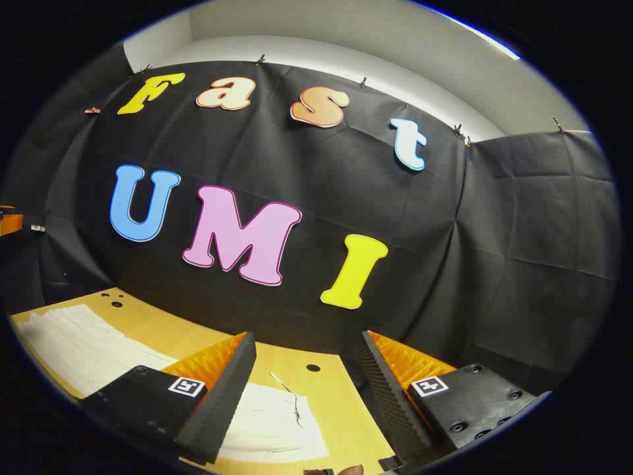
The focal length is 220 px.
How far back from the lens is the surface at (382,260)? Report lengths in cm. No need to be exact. 73
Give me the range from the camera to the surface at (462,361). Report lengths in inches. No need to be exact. 22
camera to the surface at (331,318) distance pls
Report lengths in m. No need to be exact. 0.72
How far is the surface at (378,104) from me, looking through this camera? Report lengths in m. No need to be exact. 0.68
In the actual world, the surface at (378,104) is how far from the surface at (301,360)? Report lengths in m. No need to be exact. 1.19
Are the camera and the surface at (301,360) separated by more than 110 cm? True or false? false
